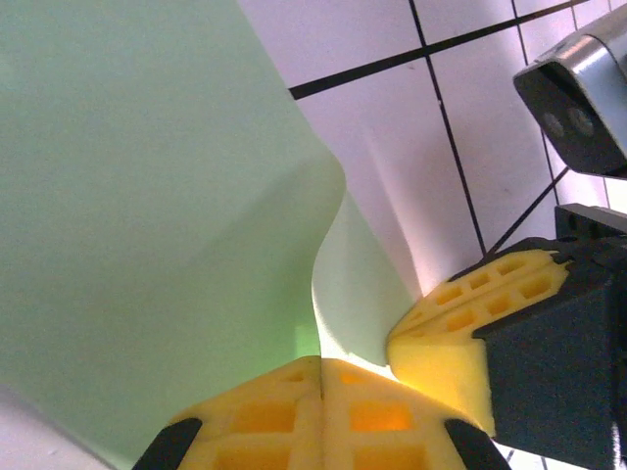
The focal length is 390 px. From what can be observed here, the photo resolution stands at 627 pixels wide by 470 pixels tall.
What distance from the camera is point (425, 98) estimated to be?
6.39 inches

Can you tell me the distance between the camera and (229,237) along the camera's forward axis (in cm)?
10.5

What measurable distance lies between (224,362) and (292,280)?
3.0cm

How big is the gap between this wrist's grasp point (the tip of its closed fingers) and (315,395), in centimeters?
2.2

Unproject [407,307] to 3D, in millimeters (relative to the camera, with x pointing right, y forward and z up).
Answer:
(37, 150, -27)

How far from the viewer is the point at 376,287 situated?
0.140 meters

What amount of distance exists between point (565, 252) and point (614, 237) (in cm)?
1.5

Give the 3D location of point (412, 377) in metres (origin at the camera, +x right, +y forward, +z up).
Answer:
(0.035, 0.133, -0.048)

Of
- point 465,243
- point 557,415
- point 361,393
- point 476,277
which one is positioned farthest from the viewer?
point 465,243

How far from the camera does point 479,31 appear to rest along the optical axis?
0.193 m

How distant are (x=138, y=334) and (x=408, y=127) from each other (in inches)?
4.78

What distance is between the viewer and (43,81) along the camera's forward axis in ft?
0.260

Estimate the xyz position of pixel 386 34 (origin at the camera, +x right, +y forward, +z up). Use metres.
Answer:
(0.029, 0.148, 0.078)

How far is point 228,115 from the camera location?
0.105 meters

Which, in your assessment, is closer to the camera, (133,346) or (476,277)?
(133,346)

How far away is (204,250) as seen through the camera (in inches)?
3.94

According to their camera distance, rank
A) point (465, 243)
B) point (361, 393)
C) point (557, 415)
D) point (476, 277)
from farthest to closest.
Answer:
1. point (465, 243)
2. point (476, 277)
3. point (557, 415)
4. point (361, 393)

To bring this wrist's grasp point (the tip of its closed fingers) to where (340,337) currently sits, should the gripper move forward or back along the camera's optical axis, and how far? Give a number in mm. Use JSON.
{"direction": "forward", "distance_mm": 35}

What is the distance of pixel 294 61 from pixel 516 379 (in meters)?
0.115

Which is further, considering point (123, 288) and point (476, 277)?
point (476, 277)

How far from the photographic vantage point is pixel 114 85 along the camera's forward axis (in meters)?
0.088

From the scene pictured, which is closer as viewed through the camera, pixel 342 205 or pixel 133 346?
pixel 133 346

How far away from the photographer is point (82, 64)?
84mm

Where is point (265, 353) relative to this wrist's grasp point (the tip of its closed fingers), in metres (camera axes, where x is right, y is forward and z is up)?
(-0.015, 0.017, 0.001)

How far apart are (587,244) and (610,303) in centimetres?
3.0

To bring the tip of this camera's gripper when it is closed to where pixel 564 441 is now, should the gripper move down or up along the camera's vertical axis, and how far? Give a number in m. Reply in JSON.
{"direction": "down", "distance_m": 0.025}
